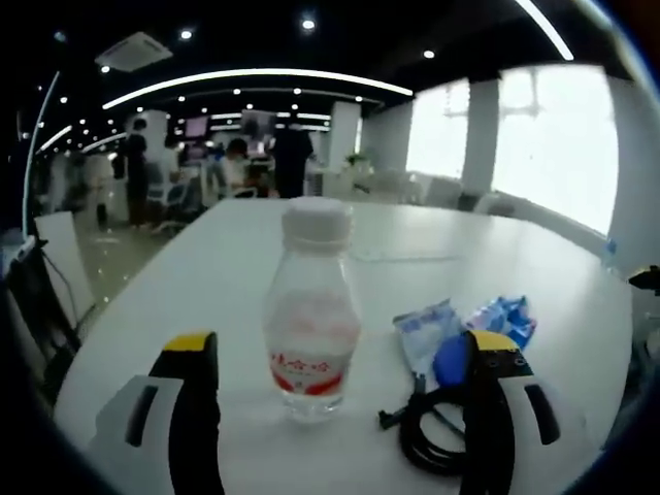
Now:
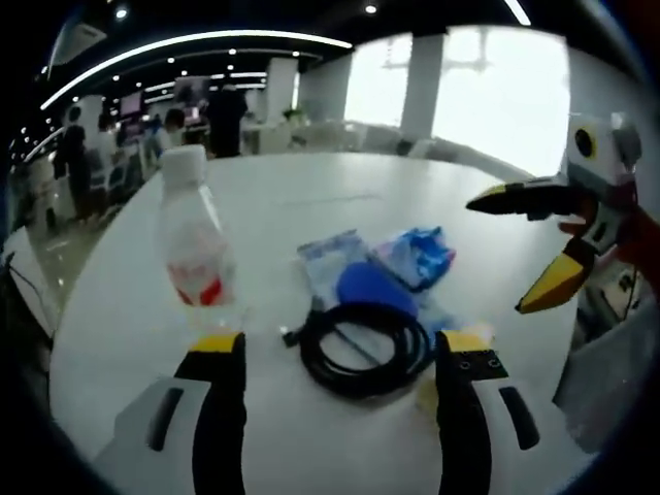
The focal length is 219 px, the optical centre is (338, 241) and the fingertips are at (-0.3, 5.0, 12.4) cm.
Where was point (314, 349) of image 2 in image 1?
[414, 431]
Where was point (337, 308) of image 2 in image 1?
[439, 390]
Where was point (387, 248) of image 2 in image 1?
[482, 321]
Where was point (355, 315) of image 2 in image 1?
[454, 395]
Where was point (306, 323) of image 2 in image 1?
[407, 405]
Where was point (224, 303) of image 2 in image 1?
[334, 393]
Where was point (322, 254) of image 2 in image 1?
[419, 326]
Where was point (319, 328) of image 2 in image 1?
[419, 410]
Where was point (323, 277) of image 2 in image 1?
[421, 352]
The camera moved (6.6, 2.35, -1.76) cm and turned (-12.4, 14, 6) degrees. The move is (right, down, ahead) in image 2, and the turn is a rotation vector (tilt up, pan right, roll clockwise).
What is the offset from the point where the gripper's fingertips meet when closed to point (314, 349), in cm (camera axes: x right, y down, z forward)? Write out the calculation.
Match in image 1: (414, 431)
Lens distortion: too large to triangulate
Estimated depth ≈ 17.8 cm
Right of the camera ≈ -2.2 cm
Down from the camera ≈ 9.6 cm
Offset = (right, down, depth) - fingertips = (-2.2, 9.6, 17.8) - (-0.3, 5.0, 12.4) = (-1.9, 4.6, 5.4) cm
Between the fingers? no
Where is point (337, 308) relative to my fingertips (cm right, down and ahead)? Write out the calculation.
Match in image 1: (439, 390)
Lens distortion: too large to triangulate
Estimated depth ≈ 21.6 cm
Right of the camera ≈ -0.1 cm
Down from the camera ≈ 6.8 cm
Offset = (right, down, depth) - fingertips = (-0.1, 6.8, 21.6) - (-0.3, 5.0, 12.4) = (0.2, 1.8, 9.2) cm
Between the fingers? no
